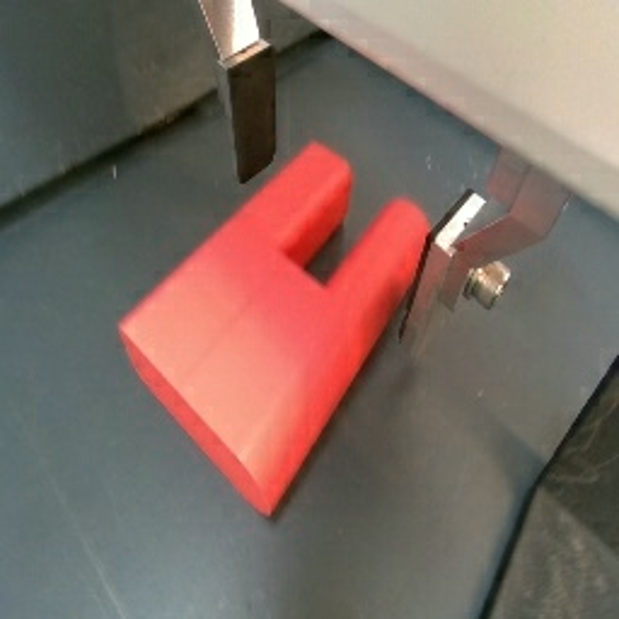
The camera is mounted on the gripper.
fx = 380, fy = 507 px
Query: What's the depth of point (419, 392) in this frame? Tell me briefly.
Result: Somewhere near 5 inches.
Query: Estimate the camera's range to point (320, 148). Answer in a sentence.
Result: It's 6 inches away.
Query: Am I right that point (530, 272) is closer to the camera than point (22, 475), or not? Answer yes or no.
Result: no
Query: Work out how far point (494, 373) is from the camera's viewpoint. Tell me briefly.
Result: Roughly 6 inches from the viewpoint.
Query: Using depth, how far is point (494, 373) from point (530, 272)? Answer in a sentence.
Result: The distance is about 2 inches.
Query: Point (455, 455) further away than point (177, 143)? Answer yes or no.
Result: no
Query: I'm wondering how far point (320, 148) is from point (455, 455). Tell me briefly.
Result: 4 inches
